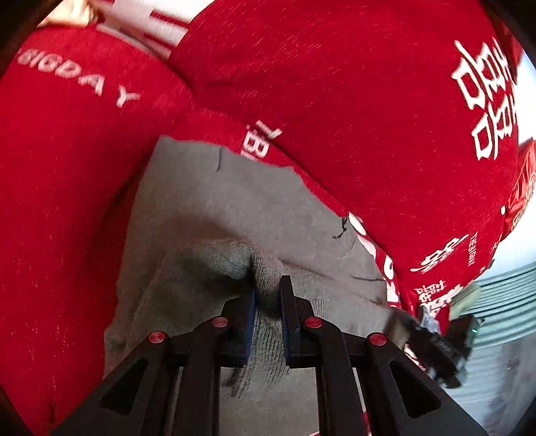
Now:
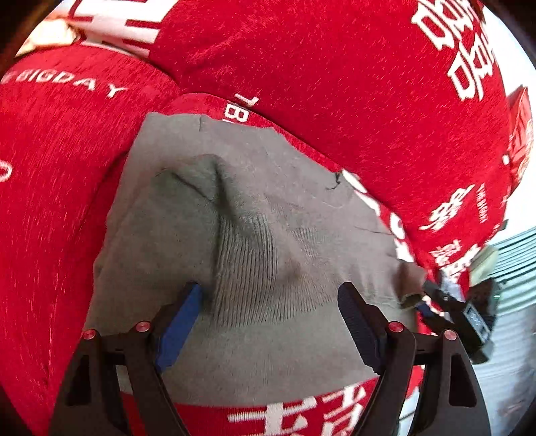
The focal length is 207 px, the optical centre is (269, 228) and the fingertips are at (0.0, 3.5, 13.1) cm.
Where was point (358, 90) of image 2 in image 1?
[383, 141]
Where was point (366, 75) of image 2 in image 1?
[394, 127]
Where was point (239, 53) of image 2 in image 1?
[271, 80]
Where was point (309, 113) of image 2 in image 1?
[330, 158]
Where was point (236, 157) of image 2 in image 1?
[255, 205]
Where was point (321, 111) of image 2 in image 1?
[342, 158]
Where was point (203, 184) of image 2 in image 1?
[233, 271]
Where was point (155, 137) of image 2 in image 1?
[171, 174]
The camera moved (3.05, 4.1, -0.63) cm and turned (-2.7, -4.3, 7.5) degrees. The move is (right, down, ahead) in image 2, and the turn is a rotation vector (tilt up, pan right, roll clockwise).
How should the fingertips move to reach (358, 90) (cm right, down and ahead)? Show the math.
Same point in image 1: (383, 141)
Lens distortion: significant, but it mostly cancels in the depth
Without the rotation = (383, 141) rotated by (2.7, 4.3, -7.5) degrees = (393, 109)
Parallax in x = 393 - 358 = 35 px
Pixels from centre = 393 - 269 = 124 px
Depth = (focal length * move right - pixels from centre * move ahead) / parallax = (207 * 3.05 - 124 * (-0.63)) / 35 = (631.35 - (-78.12)) / 35 = 709.47 / 35 = 20.3 cm
Right of the camera: about 11.4 cm
Down from the camera: about -17.6 cm
From the fingertips = (right, down, depth) - fingertips = (11.4, -17.6, 20.3) - (0.0, 3.5, 13.1) = (11.4, -21.1, 7.2) cm
If I closed now, would that point be between the fingertips? no
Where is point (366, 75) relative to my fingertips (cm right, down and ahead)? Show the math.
Same point in image 1: (394, 127)
Lens distortion: significant, but it mostly cancels in the depth
Without the rotation = (394, 127) rotated by (2.7, 4.3, -7.5) degrees = (404, 91)
Parallax in x = 404 - 366 = 38 px
Pixels from centre = 404 - 269 = 135 px
Depth = (focal length * move right - pixels from centre * move ahead) / parallax = (207 * 3.05 - 135 * (-0.63)) / 38 = (631.35 - (-85.05)) / 38 = 716.4 / 38 = 18.9 cm
Right of the camera: about 12.4 cm
Down from the camera: about -19.5 cm
From the fingertips = (right, down, depth) - fingertips = (12.4, -19.5, 18.9) - (0.0, 3.5, 13.1) = (12.4, -23.0, 5.8) cm
If I closed now, would that point be between the fingertips? no
